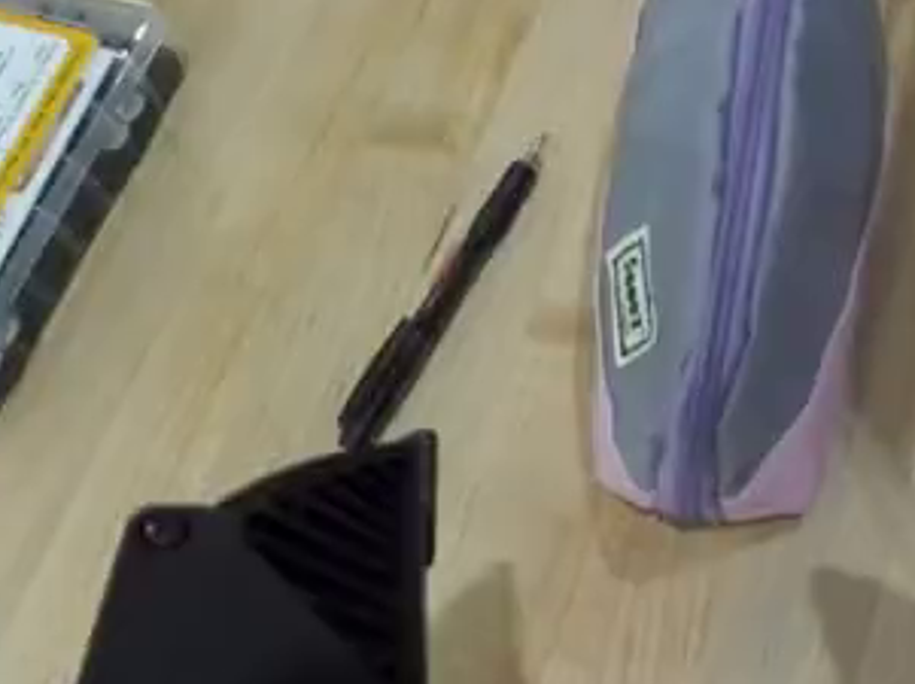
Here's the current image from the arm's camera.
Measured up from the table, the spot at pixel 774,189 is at 9.5 cm.
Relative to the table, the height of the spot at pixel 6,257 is 3.5 cm.
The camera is 36.5 cm above the table.
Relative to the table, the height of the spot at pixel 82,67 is 3.6 cm.
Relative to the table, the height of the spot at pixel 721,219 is 9.5 cm.
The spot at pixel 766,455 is 3.6 cm above the table.
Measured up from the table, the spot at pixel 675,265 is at 8.8 cm.
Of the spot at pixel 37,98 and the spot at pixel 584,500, the spot at pixel 37,98 is higher.
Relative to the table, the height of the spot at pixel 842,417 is 0.0 cm.
